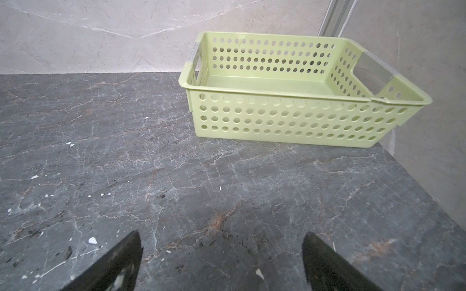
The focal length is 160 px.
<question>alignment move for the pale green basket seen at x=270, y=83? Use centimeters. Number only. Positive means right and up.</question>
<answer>[11.0, 4.0]</answer>
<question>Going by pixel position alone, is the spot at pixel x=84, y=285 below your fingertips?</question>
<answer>yes</answer>
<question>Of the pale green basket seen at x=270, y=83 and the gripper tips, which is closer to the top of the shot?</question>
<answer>the pale green basket seen at x=270, y=83</answer>
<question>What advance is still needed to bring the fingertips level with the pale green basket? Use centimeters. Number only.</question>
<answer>31.9</answer>
